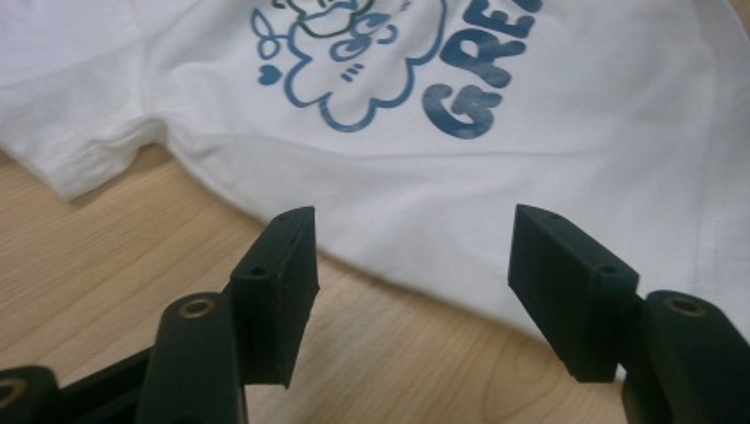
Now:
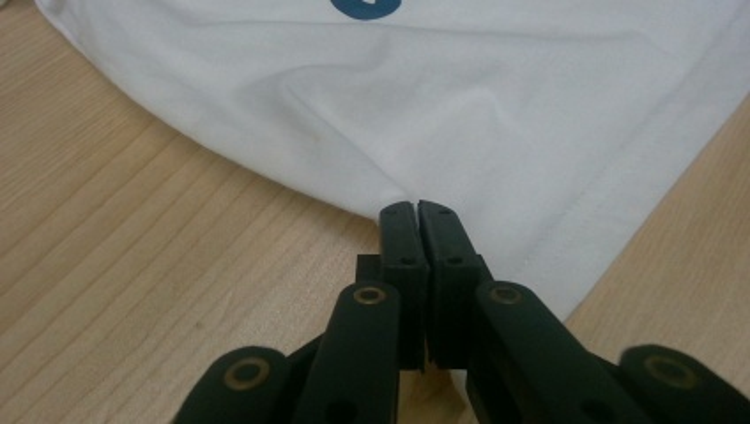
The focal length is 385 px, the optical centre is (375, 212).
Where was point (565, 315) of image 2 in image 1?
out of view
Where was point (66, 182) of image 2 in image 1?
[68, 290]
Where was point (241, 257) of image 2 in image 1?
hidden
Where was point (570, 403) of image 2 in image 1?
on the gripper
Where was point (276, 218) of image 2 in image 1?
hidden
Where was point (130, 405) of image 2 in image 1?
out of view
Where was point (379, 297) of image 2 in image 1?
on the gripper
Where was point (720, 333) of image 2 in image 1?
out of view
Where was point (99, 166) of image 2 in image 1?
[104, 278]
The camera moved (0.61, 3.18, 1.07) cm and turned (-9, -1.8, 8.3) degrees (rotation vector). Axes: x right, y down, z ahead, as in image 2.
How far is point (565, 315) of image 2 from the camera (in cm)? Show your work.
Same point in image 1: out of view, so can't triangulate
Depth by eye ~ 10.5 cm
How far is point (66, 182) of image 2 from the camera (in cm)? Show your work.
Same point in image 1: (68, 290)
Lens distortion: small
With the camera's turn undone = (68, 290) rotated by (9, 1.8, -8.3) degrees = (105, 268)
Shift in y = 268 - 182 = 86 px
Pixels from centre = 268 - 212 = 56 px
Depth = (focal length * move down - pixels from centre * move ahead) / shift = (385 * 3.18 - 56 * 1.07) / 86 = (1224.3 - 59.92) / 86 = 1164.38 / 86 = 13.5 cm
